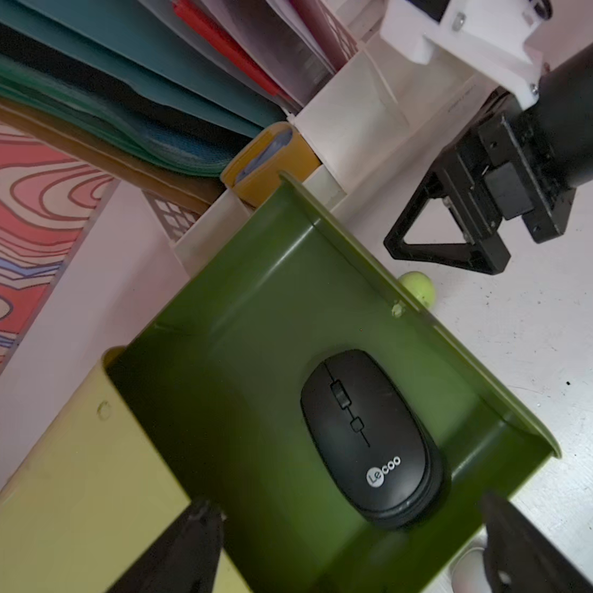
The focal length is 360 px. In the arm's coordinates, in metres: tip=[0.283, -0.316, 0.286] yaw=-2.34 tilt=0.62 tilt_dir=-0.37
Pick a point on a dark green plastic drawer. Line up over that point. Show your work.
Dark green plastic drawer: pixel (293, 297)
Where the gripper would land: (397, 435)
Gap right in the image ≈ -0.074 m
Gap up in the image ≈ 0.078 m
Image right, in the arm's axes = (cos(yaw), sin(yaw)) = (cos(-2.34), sin(-2.34)) = (-0.696, -0.718)
Image up, in the arm's axes = (-sin(yaw), cos(yaw)) = (0.718, -0.696)
Move = gap right · image right + gap up · image up = -0.074 · (-0.696, -0.718) + 0.078 · (0.718, -0.696) = (0.108, -0.001) m
Target = tip + move = (0.283, -0.316) + (0.108, -0.001) = (0.391, -0.317) m
Length of the move = √(0.108² + (-0.001)²) = 0.108 m
Lined up before the move (within 0.02 m)? 0.108 ≥ 0.02, so no
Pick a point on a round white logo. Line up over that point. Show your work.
Round white logo: pixel (375, 475)
Where the gripper would land: (397, 435)
Gap right in the image ≈ -0.012 m
Gap up in the image ≈ -0.019 m
Image right, in the arm's axes = (cos(yaw), sin(yaw)) = (cos(-2.34), sin(-2.34)) = (-0.696, -0.718)
Image up, in the arm's axes = (-sin(yaw), cos(yaw)) = (0.718, -0.696)
Move = gap right · image right + gap up · image up = -0.012 · (-0.696, -0.718) + (-0.019) · (0.718, -0.696) = (-0.005, 0.022) m
Target = tip + move = (0.283, -0.316) + (-0.005, 0.022) = (0.278, -0.294) m
Length of the move = √((-0.005)² + 0.022²) = 0.023 m
Lined up before the move (within 0.02 m)? 0.023 ≥ 0.02, so no
